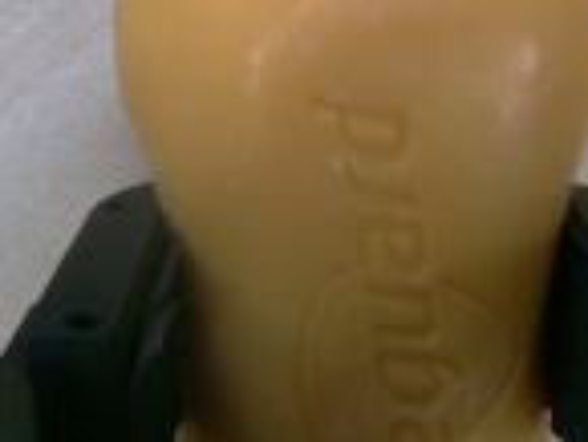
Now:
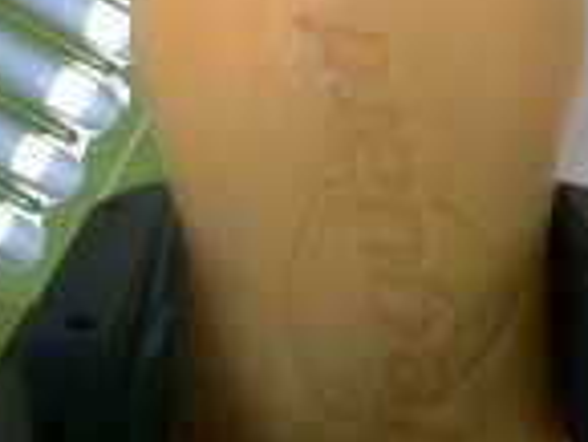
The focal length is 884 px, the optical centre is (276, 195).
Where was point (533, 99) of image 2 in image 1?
moved
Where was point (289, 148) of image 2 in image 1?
moved
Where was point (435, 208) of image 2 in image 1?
moved
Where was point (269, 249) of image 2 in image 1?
moved
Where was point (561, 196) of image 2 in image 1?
on the gripper
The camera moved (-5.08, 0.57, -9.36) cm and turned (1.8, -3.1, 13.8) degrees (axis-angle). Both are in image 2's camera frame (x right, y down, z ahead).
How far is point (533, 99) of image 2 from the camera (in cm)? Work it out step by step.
Same point in image 1: it moved, so can't triangulate
Depth ≈ 8.4 cm
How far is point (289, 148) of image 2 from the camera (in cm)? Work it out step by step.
Same point in image 1: it moved, so can't triangulate
Depth ≈ 8.0 cm
